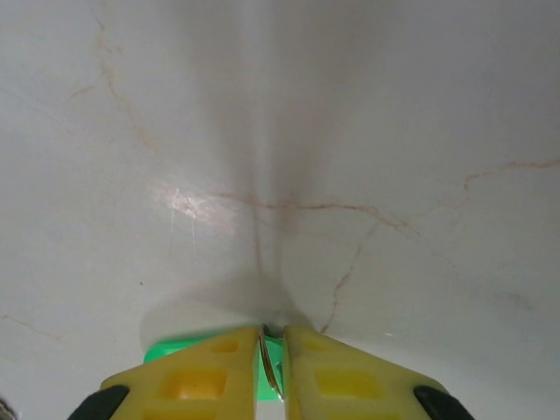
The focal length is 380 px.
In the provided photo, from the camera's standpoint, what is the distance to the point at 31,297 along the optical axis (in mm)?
115

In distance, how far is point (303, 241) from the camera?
0.09m

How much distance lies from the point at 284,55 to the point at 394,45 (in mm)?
21

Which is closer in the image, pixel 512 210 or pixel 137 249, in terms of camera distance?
pixel 512 210

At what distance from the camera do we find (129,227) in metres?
0.10

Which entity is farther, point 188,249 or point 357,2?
point 188,249

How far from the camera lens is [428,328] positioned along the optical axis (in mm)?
95

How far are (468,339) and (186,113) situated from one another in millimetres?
86

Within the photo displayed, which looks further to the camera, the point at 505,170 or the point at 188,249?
the point at 188,249

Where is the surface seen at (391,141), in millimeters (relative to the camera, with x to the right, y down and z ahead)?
(23, -14, 80)

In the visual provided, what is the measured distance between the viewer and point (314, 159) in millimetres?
84

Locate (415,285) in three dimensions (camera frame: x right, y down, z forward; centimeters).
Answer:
(3.2, 1.8, 9.1)

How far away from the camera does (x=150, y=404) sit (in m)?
0.06

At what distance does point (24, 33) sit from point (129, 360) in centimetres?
9.4

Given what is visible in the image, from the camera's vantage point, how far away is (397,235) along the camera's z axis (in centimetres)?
8.7

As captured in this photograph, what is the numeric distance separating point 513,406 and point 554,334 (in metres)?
0.02

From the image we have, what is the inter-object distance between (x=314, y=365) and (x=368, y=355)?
1.2 cm

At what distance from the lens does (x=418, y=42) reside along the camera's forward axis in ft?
0.24

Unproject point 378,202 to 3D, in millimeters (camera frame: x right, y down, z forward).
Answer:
(22, -2, 85)

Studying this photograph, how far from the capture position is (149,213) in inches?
3.80
